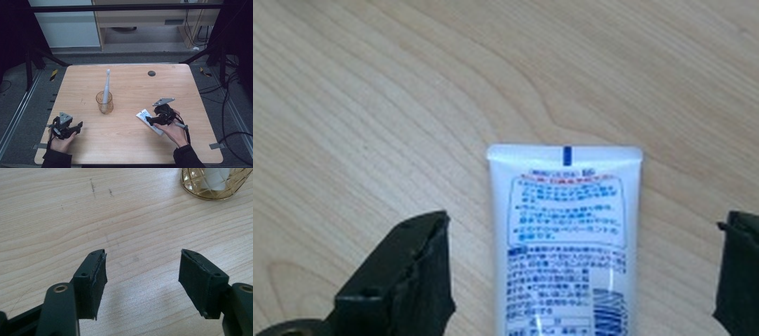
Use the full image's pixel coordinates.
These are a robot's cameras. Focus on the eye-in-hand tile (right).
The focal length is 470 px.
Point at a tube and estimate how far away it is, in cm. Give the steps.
Pixel: (564, 311)
Edge pixels: (497, 308), (633, 308)
Size in the image = 633 − 497 = 136 px
Physical size ≈ 4.3 cm
Depth = focal length × physical size ÷ size in the image = 470 × 4.3 ÷ 136 = 14.9 cm
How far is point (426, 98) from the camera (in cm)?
20.9
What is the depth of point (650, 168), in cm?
19.3
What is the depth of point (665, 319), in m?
0.169
